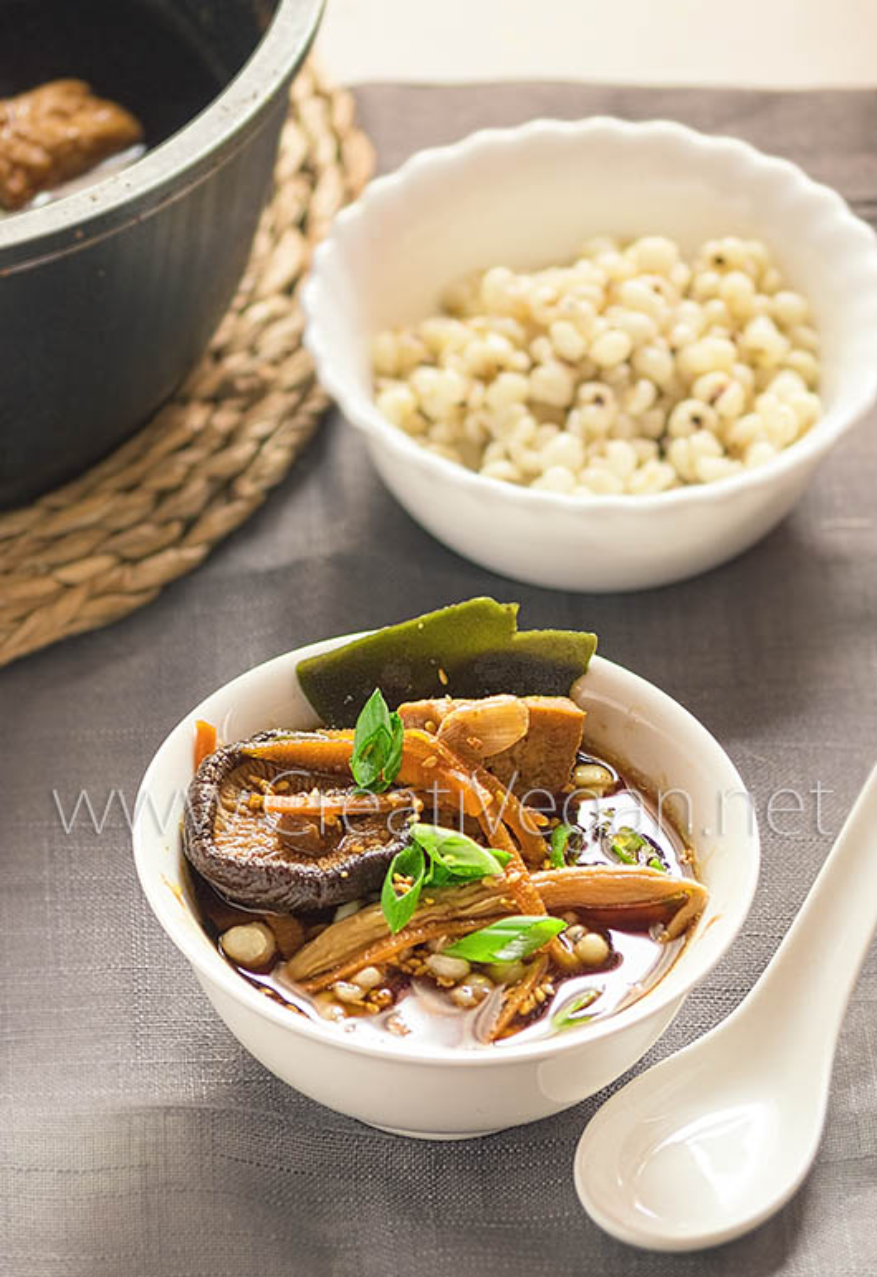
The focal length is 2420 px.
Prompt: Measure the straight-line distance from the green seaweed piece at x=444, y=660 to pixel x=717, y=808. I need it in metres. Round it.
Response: 0.06 m.

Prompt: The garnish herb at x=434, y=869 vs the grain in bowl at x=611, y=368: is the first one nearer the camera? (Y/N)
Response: Y.

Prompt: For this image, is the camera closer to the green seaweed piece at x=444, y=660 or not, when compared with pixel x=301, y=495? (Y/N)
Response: Y.

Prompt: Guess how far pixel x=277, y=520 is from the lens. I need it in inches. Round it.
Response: 23 in.

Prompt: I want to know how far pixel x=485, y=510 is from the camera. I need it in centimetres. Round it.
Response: 53 cm.

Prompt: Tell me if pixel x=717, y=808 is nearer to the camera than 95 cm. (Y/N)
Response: Y.

